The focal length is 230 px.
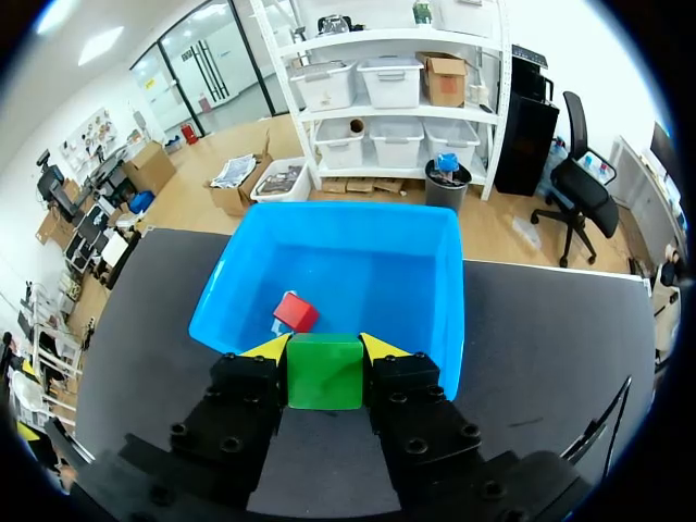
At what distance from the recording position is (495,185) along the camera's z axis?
1268 mm

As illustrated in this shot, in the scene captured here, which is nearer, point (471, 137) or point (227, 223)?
point (471, 137)

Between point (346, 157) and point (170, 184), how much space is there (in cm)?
237.4

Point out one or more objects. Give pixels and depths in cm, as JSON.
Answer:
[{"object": "green cube", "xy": [324, 371], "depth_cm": 9.0}, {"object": "red cube", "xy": [295, 313], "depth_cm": 20.9}]

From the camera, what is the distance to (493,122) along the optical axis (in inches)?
31.17

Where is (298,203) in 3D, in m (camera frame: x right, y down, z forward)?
(-0.039, -0.054, 0.241)

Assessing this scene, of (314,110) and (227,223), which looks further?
(227,223)

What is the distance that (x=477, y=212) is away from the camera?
3.765 feet

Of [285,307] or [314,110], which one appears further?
[314,110]

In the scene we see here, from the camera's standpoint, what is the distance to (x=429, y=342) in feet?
0.628

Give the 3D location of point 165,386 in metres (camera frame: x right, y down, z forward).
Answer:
(-0.229, 0.180, 0.208)

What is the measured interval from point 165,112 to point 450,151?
451.1 centimetres

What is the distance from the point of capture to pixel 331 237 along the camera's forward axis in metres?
0.265

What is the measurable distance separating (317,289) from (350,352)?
162mm

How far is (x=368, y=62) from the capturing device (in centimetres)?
85.9

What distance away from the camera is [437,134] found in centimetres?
111.6

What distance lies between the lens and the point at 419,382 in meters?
0.070

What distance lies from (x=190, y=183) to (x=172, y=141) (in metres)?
1.855
